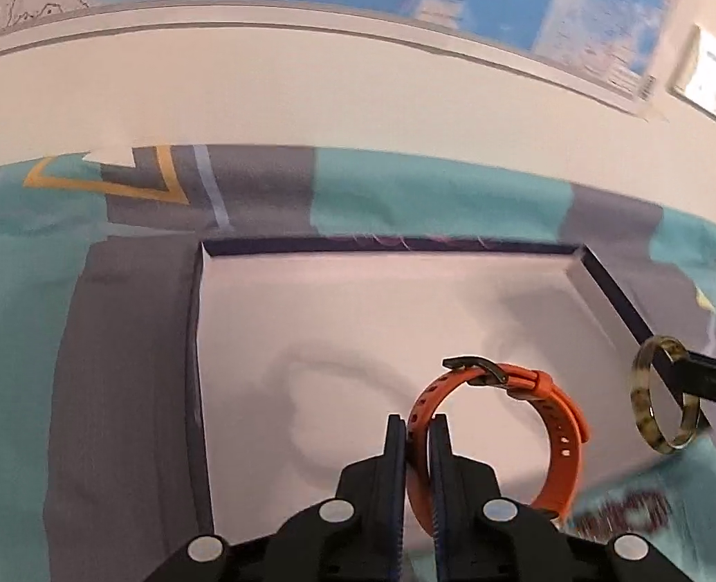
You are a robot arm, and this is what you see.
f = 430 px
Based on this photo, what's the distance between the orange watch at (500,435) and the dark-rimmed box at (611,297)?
Just about 166 mm.

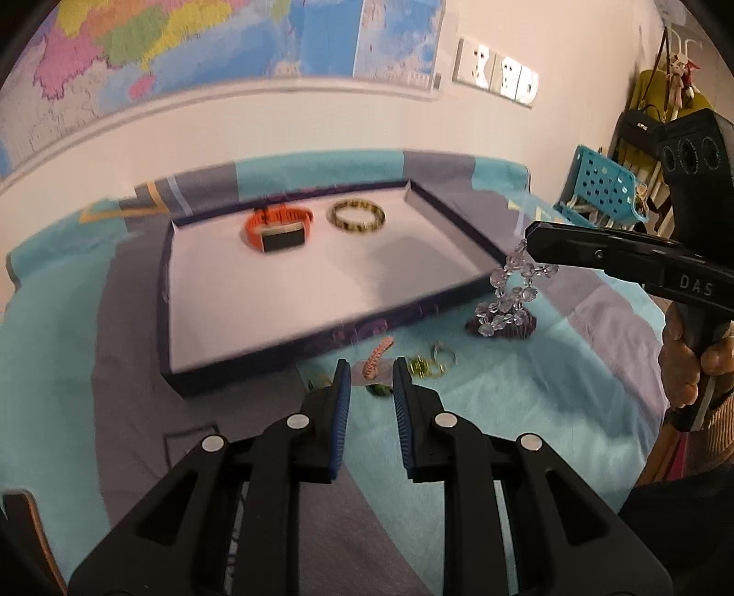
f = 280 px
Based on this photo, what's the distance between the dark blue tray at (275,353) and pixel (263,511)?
Just about 120 mm.

